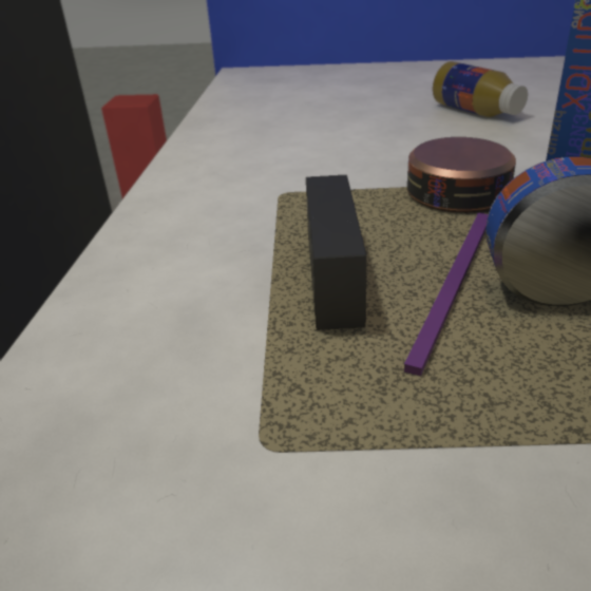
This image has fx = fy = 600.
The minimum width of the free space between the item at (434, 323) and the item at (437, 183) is 0.4 in.
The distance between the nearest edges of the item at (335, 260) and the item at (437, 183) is 3.0 in.
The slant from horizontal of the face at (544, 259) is 90°.
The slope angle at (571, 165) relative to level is 5°.
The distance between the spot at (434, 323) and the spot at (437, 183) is 6.3 in.
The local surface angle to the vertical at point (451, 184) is 0°.
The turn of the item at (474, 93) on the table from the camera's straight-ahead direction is 33°.
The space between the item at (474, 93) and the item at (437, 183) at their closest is 5.5 in.
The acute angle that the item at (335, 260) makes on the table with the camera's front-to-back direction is 1°.
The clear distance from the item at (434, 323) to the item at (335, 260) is 1.3 in.
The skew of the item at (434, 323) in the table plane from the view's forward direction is 28°.
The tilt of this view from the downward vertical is 56°.
